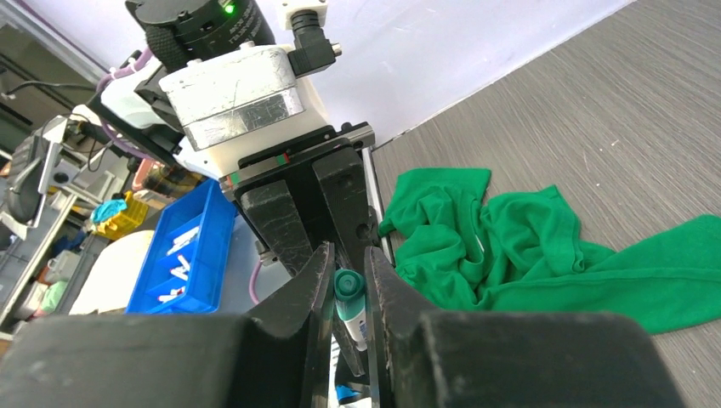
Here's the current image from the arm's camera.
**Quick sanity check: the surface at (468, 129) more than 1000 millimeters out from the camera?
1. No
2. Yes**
1

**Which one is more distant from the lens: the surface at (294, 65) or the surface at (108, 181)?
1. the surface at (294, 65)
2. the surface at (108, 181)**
2

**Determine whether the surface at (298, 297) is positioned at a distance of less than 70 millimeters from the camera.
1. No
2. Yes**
1

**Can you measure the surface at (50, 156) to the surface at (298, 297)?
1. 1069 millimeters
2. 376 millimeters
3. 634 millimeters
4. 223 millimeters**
3

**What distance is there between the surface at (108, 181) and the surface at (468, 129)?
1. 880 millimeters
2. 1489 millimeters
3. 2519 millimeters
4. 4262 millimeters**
4

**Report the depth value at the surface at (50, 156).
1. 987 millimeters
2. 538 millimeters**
2

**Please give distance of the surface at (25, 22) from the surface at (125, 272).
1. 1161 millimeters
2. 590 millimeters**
2

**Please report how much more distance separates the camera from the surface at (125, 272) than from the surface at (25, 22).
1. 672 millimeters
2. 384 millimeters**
2

